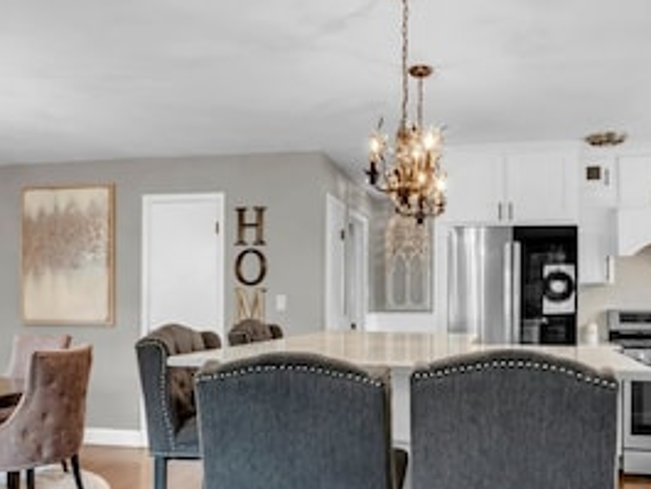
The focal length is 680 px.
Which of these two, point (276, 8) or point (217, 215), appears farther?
point (217, 215)

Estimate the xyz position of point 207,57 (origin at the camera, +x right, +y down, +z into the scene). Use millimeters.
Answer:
(-549, -879, 3341)

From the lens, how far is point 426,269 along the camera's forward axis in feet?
19.1

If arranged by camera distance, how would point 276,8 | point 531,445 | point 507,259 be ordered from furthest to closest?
point 507,259, point 276,8, point 531,445

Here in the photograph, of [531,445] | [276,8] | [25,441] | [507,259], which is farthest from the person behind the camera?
[507,259]

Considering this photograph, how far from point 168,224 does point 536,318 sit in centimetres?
299

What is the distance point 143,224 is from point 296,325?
1.51 metres

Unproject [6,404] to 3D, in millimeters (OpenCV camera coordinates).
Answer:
(-1724, 879, 3757)

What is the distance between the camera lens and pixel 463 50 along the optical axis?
315 cm

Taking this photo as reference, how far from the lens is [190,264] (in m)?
5.53

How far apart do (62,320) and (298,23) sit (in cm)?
386

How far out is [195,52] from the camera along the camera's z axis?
3278 mm

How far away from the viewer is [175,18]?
9.46 ft

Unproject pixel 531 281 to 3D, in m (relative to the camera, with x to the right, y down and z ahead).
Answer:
(1.52, 0.28, 4.86)

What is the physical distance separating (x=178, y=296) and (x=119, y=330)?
1.97 ft

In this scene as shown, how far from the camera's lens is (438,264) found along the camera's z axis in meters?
5.06

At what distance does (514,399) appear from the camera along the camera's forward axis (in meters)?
1.55

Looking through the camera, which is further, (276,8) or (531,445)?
(276,8)

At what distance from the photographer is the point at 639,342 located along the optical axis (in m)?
4.83

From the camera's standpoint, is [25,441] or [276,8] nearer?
[276,8]

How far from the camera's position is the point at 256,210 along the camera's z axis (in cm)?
540

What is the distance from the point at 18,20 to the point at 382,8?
1502 millimetres

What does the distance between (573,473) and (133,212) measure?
4.73 metres
